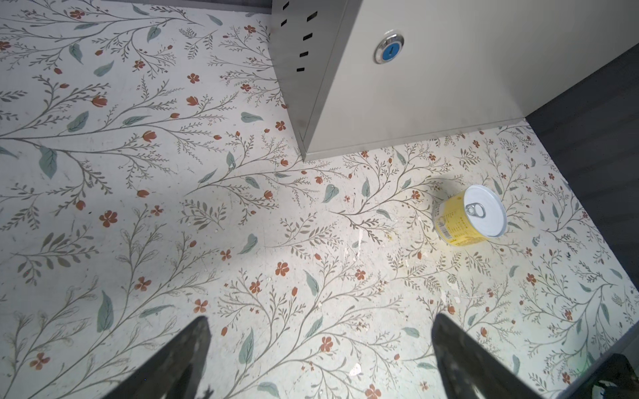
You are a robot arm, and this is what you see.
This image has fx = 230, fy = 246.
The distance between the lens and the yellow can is 0.306 m.
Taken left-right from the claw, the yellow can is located 0.207 m right.
